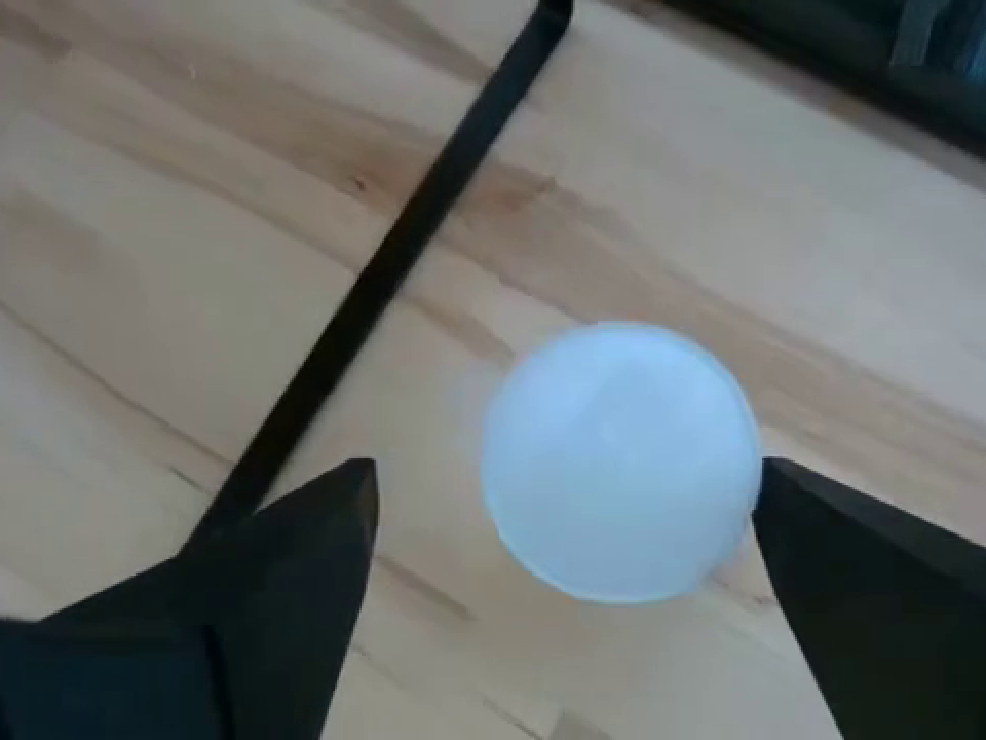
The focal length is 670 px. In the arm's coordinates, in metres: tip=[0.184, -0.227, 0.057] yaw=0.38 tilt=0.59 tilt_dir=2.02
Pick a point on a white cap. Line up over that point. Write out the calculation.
White cap: pixel (621, 461)
Spot straight below the gripper: (571, 488)
Error right in the image ≈ 0.008 m
Error up in the image ≈ 0.004 m
Image right, in the arm's axes = (cos(yaw), sin(yaw)) = (cos(0.38), sin(0.38)) = (0.929, 0.371)
Image up, in the arm's axes = (-sin(yaw), cos(yaw)) = (-0.371, 0.929)
Move = error right * image right + error up * image up = 0.008 * (0.929, 0.371) + 0.004 * (-0.371, 0.929) = (0.006, 0.007) m
Target = tip + move = (0.184, -0.227) + (0.006, 0.007) = (0.190, -0.220) m
Distance to move = sqrt(0.006^2 + 0.007^2) = 0.009 m
Already lined up (within 0.02 m)? 0.009 < 0.02, so yes
